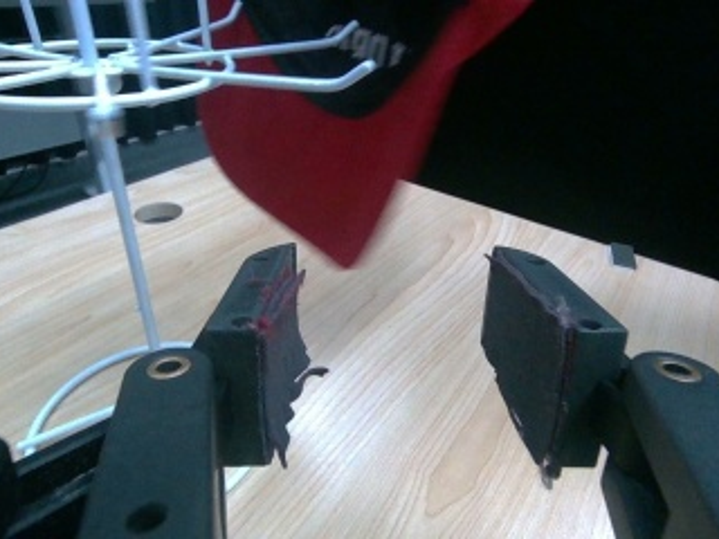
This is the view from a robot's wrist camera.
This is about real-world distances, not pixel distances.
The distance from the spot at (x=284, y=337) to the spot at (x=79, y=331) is 33.2 cm.
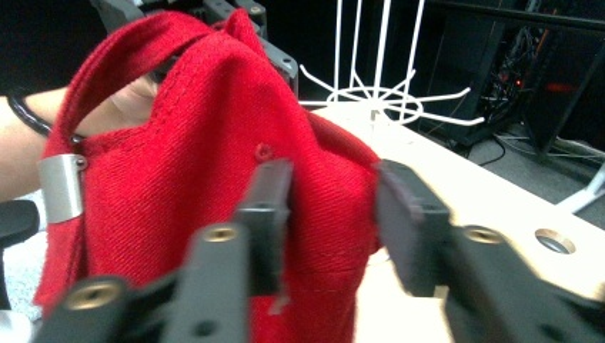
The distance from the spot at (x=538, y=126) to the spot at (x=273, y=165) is 205.1 cm.
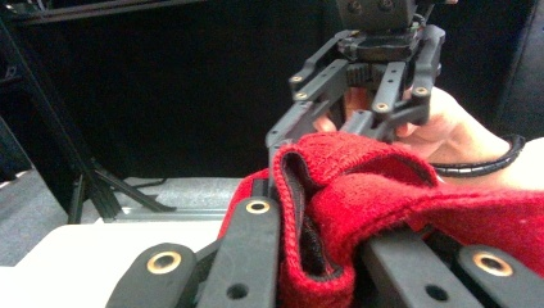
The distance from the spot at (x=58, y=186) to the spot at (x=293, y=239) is 162.8 cm.
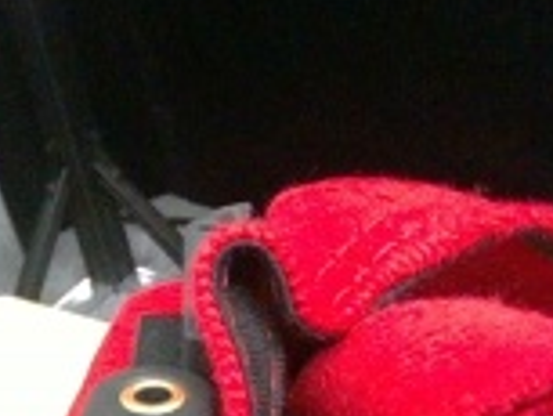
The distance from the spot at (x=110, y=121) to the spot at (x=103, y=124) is 1.9 cm.
